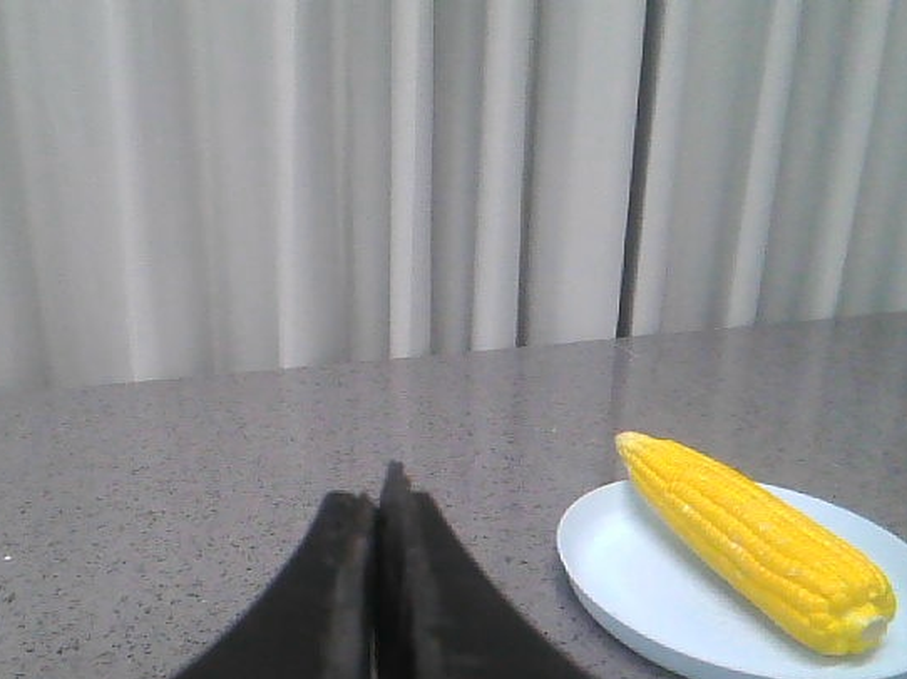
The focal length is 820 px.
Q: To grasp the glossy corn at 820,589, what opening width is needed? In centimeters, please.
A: Best guess: 5.1 cm.
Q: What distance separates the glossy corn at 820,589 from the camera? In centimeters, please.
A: The depth is 36.5 cm.
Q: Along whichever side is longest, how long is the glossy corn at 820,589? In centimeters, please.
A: 17.9 cm.
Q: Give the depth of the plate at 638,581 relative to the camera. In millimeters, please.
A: It's 433 mm away.
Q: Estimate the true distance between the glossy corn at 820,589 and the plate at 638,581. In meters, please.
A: Straight line: 0.091 m.
